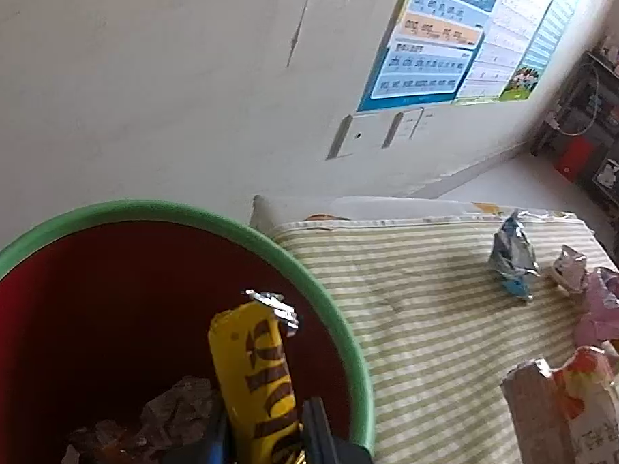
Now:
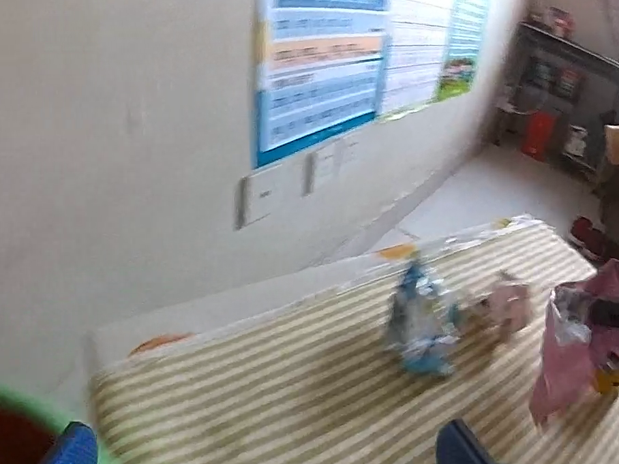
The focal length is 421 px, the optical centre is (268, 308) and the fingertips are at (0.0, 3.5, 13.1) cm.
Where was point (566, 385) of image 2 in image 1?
[606, 333]
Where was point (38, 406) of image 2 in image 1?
[255, 234]
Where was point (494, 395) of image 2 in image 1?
[555, 325]
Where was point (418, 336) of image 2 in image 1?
[517, 265]
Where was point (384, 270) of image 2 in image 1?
[480, 217]
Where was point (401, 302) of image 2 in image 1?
[503, 239]
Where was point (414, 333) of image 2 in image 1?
[514, 262]
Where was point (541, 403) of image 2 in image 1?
[589, 339]
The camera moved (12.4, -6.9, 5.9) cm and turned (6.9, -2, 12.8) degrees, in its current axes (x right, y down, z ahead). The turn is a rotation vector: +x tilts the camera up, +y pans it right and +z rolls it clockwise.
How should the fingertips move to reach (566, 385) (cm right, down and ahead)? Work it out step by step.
Match in image 1: (606, 333)
Lens distortion: too large to triangulate
Depth by eye: about 23.2 cm
Right of the camera: about 20.5 cm
Down from the camera: about 5.3 cm
Offset = (right, down, depth) - fingertips = (20.5, 5.3, 23.2) - (0.0, 3.5, 13.1) = (20.5, 1.8, 10.1) cm
Would the fingertips close on that exact spot? no
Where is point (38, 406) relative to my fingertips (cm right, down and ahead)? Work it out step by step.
Match in image 1: (255, 234)
Lens distortion: too large to triangulate
Depth by eye: about 21.1 cm
Right of the camera: about -13.2 cm
Down from the camera: about 5.7 cm
Offset = (right, down, depth) - fingertips = (-13.2, 5.7, 21.1) - (0.0, 3.5, 13.1) = (-13.2, 2.2, 8.0) cm
Would the fingertips close on that exact spot? no
